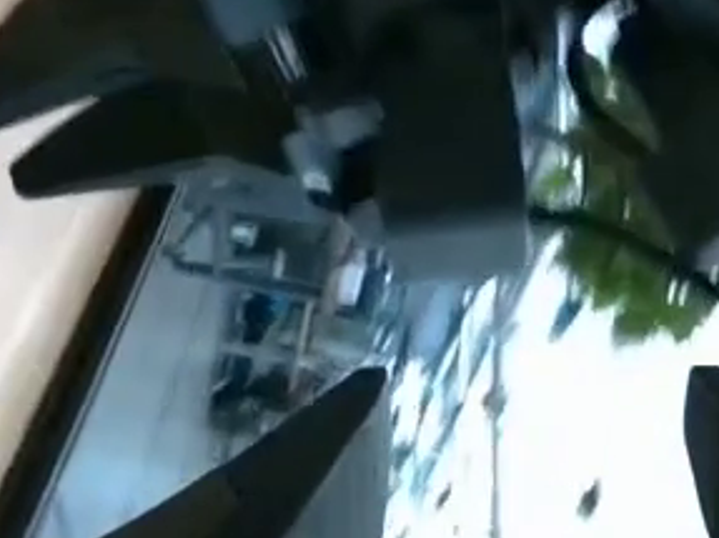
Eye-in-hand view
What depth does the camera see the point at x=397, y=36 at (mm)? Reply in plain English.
I'd say 195 mm.
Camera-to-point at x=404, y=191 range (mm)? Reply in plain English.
About 187 mm.
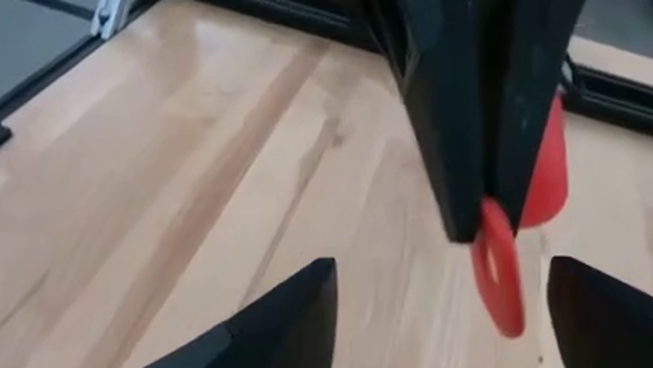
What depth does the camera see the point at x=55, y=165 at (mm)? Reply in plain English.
I'd say 394 mm.
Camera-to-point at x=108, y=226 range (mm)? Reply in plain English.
About 360 mm.
